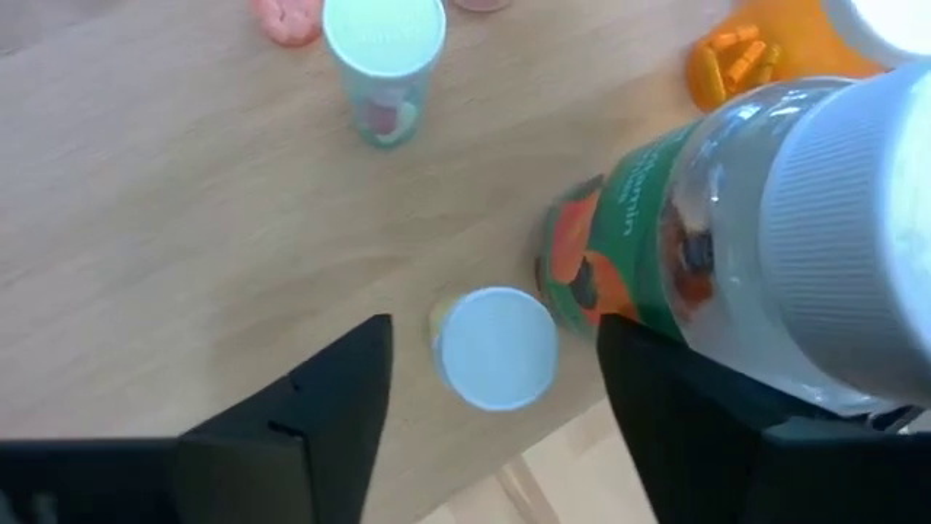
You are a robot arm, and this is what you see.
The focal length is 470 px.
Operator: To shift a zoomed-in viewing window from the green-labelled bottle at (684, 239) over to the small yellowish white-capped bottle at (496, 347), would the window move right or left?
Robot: left
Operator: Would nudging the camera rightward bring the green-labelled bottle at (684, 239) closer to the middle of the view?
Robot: yes
